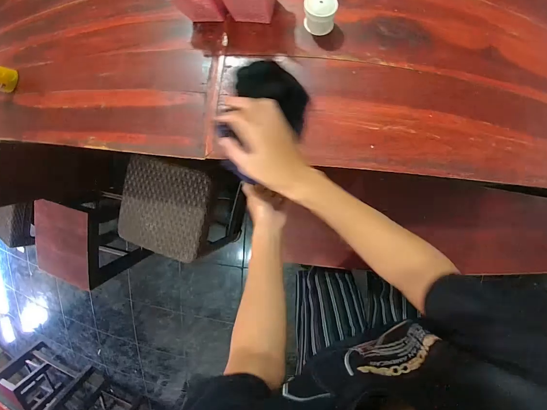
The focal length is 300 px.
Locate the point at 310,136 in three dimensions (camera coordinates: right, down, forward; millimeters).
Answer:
(58, -108, 458)

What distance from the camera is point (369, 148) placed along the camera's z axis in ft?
1.510

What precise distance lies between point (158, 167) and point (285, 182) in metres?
0.539

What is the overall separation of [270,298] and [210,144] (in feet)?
0.866

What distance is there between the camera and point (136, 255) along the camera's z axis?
3.591 ft

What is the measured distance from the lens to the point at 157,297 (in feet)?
4.658

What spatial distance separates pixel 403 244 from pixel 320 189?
130 mm

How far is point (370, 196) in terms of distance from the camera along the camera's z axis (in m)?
0.784

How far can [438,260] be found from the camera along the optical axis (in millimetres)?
322

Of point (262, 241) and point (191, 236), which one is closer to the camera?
point (262, 241)

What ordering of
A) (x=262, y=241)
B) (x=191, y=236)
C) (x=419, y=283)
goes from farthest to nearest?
1. (x=191, y=236)
2. (x=262, y=241)
3. (x=419, y=283)

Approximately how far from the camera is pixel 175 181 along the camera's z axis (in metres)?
0.798

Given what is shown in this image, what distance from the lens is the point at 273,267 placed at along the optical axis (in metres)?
0.451

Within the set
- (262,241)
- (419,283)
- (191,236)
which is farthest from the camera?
(191,236)

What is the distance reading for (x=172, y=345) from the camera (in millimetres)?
1466

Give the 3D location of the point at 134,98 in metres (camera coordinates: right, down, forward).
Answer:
(-0.261, -0.193, 0.486)

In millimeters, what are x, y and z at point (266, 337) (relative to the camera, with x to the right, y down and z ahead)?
(-11, 181, 377)

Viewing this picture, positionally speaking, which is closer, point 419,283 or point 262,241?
point 419,283

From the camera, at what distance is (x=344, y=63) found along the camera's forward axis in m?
0.441

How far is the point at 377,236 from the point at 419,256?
0.062 metres

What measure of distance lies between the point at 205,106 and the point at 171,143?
86mm

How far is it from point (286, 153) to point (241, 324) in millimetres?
246
